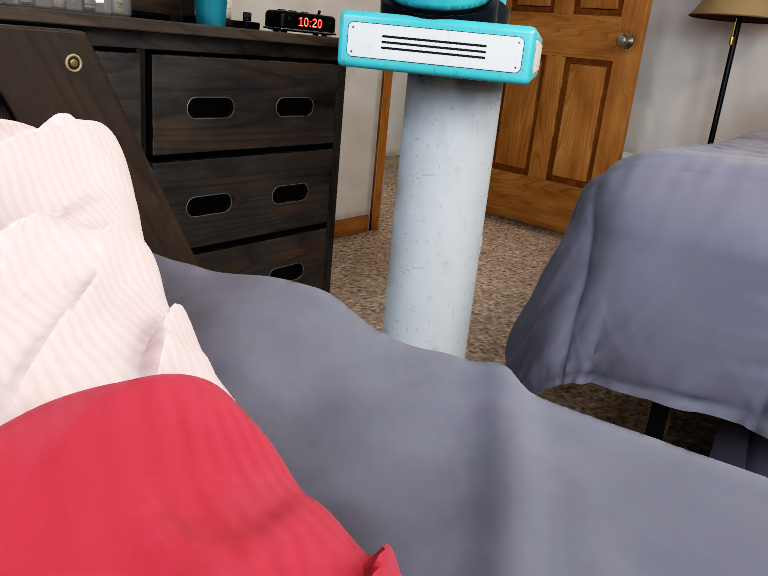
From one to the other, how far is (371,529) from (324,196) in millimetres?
1836

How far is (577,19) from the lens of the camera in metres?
3.217

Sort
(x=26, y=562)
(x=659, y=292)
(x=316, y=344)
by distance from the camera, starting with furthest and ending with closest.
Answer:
(x=659, y=292)
(x=316, y=344)
(x=26, y=562)

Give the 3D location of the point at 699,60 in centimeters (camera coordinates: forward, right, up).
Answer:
(315.2, 136.1, 98.2)

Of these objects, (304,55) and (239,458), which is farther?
(304,55)

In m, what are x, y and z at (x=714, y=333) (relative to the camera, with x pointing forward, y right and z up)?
(1.148, 0.519, -0.071)

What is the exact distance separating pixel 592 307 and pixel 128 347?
1030mm

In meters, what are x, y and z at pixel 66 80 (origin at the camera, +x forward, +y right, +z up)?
(0.704, -0.306, 0.200)

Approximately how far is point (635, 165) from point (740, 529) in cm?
102.4

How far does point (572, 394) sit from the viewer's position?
182.1 centimetres

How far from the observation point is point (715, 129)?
296.0cm

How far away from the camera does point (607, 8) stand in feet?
10.234

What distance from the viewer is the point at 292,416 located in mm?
389

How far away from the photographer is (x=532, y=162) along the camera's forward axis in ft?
11.472

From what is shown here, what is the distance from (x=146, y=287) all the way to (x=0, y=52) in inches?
14.93

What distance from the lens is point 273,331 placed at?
0.464 meters

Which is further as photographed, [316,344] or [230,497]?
[316,344]

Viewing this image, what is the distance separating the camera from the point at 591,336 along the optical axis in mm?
1252

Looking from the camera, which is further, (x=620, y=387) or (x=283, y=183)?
(x=283, y=183)

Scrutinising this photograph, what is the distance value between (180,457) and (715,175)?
115.3 centimetres

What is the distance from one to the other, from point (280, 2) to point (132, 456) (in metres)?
2.477

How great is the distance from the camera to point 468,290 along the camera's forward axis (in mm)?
1366

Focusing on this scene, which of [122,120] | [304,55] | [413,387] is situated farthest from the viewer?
[304,55]
